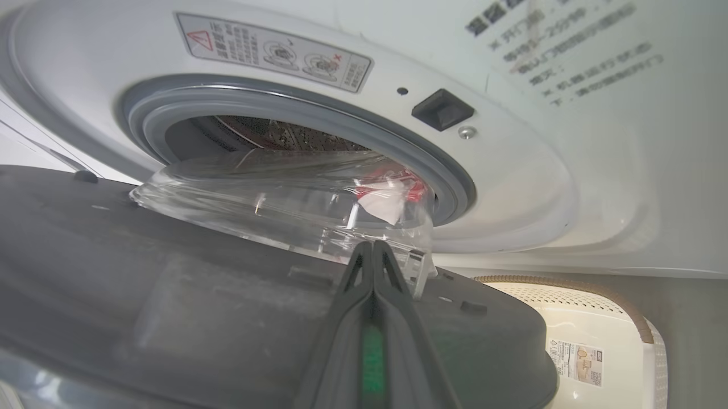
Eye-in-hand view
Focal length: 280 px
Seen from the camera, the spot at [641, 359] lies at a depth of 35.7 cm.
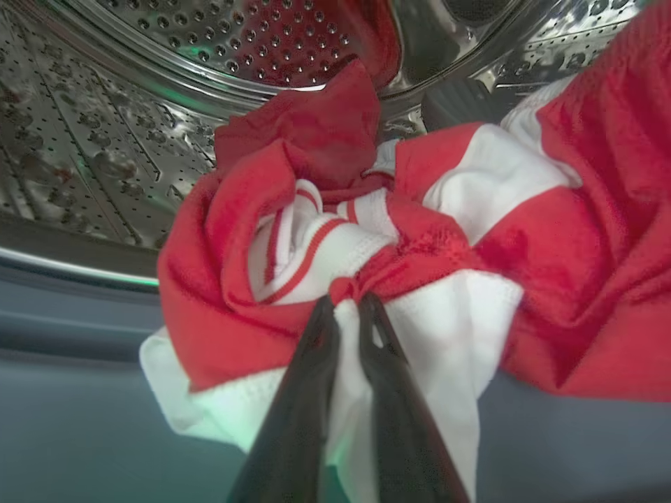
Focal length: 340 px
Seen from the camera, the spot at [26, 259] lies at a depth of 12.3 cm.
